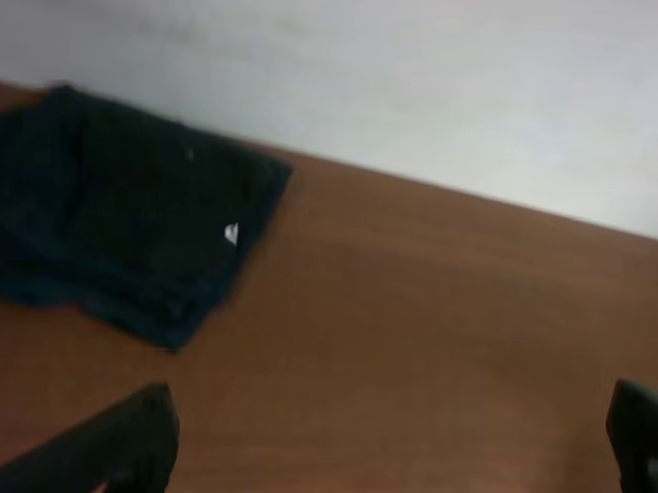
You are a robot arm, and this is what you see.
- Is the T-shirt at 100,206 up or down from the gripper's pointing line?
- Down
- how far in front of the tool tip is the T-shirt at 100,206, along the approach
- 312 millimeters
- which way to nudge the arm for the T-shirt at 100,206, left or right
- Left
